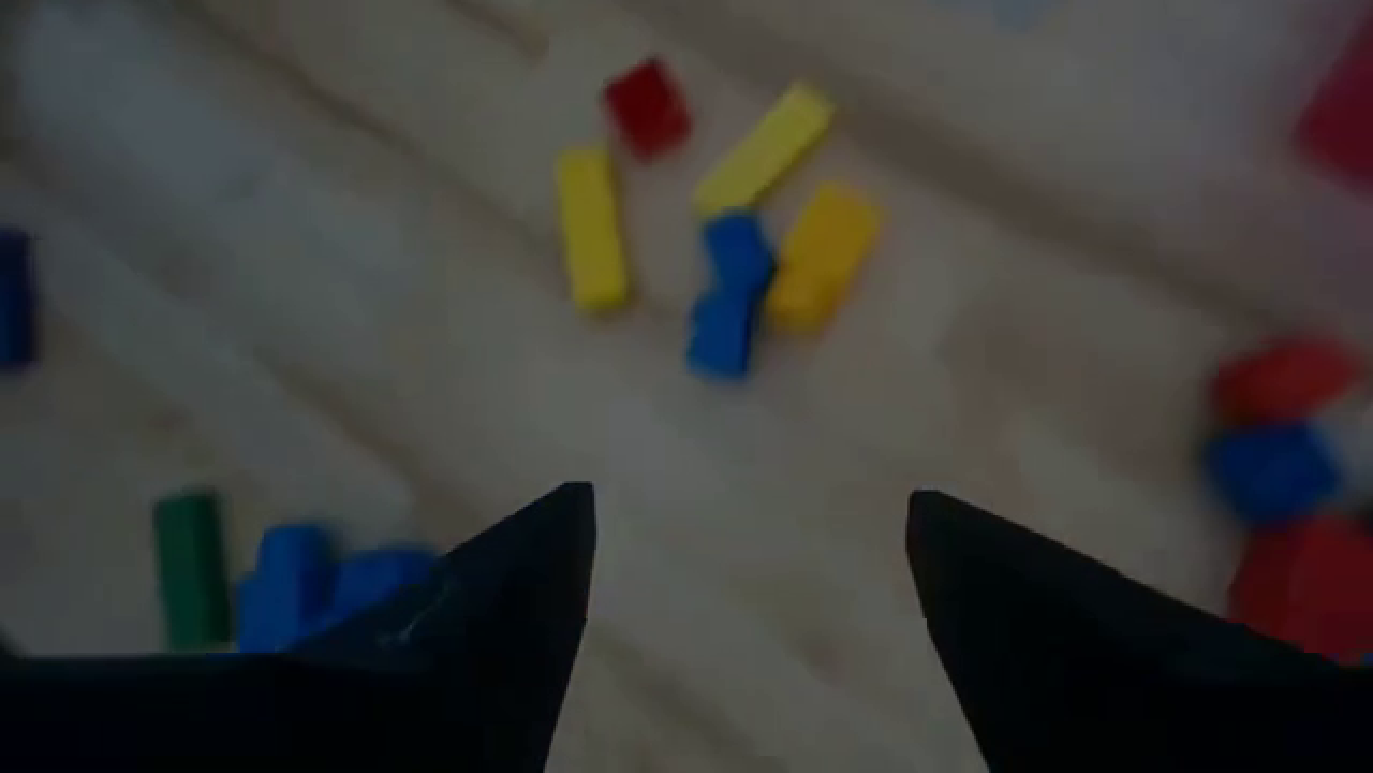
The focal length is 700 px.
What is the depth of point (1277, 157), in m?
0.292
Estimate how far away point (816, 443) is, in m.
0.309
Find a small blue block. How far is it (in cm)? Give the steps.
Position in the image: (1271, 462)
Opposite edges: (1253, 430), (1297, 519)
Apparent span = √((1297 - 1253)² + (519 - 430)²) = 99 px
Physical span ≈ 3.6 cm
Depth = focal length × physical span / apparent span = 700 × 3.6 / 99 = 25.5 cm
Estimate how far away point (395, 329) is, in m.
0.348
